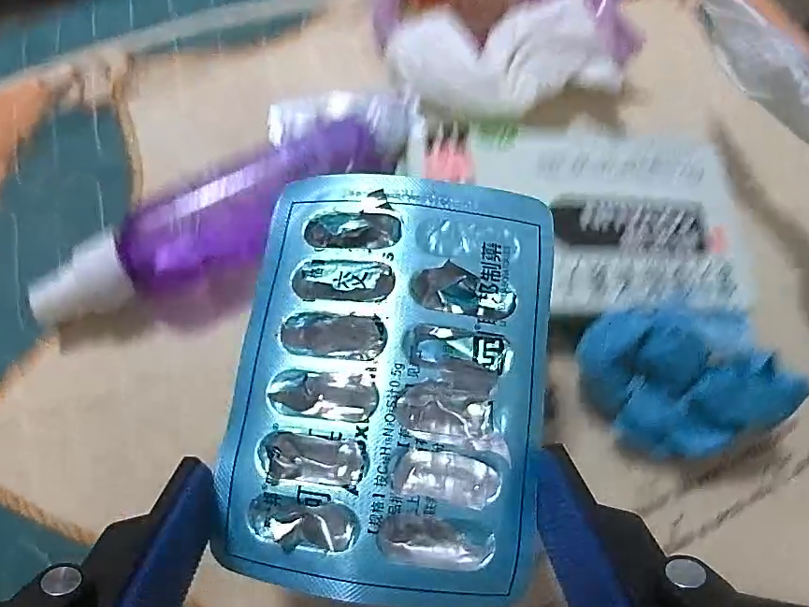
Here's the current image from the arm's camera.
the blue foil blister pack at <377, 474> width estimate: 7 centimeters
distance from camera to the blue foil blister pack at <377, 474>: 11 centimeters
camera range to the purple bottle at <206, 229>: 18 centimeters
